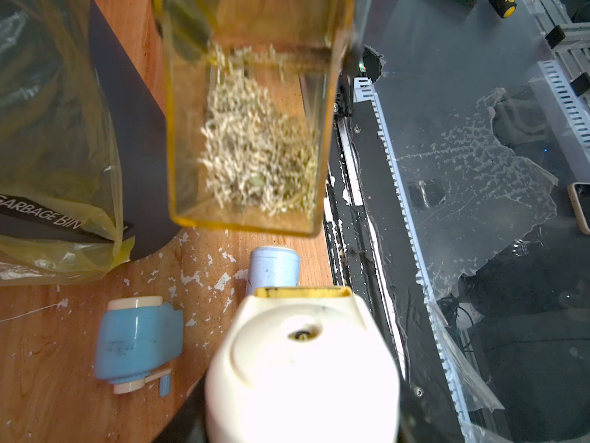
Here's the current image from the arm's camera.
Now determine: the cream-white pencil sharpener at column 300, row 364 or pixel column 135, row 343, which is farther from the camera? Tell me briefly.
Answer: Pixel column 135, row 343 is the more distant one.
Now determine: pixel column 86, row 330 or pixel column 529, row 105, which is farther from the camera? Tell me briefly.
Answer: Pixel column 529, row 105 is the more distant one.
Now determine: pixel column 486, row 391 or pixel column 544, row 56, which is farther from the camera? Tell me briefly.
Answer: Pixel column 544, row 56 is the more distant one.
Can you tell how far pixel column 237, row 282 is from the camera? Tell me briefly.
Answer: The depth is 33.4cm.
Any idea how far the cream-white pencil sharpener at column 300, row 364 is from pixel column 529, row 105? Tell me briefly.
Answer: Roughly 59.8cm in a straight line.
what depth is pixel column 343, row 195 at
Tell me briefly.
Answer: Somewhere near 37.0cm.
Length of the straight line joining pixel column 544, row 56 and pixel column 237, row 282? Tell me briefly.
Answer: About 68.5cm, straight-line.
